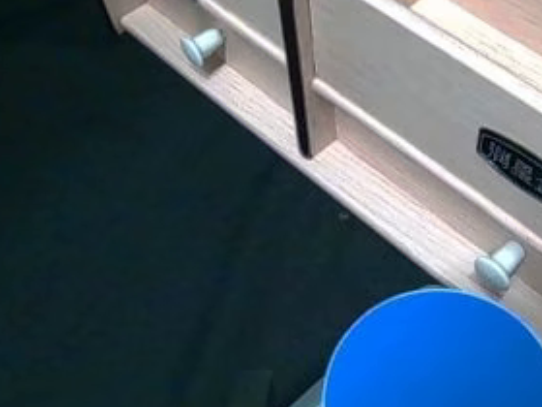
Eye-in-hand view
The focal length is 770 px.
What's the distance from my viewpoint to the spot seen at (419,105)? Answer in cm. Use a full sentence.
Looking through the camera, the spot seen at (419,105) is about 20.3 centimeters away.
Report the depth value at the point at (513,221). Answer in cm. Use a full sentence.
From the look of it, the point at (513,221) is 20.2 centimeters from the camera.
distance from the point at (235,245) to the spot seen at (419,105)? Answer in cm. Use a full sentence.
The real-world distance between the point at (235,245) and the spot seen at (419,105) is approximately 8.7 centimeters.
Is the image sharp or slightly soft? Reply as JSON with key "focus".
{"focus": "slightly soft"}
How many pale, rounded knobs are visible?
two
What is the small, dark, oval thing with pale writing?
a label or nameplate
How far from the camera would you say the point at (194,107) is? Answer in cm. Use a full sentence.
From the look of it, the point at (194,107) is 29.6 centimeters from the camera.
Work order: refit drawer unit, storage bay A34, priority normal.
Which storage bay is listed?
A34
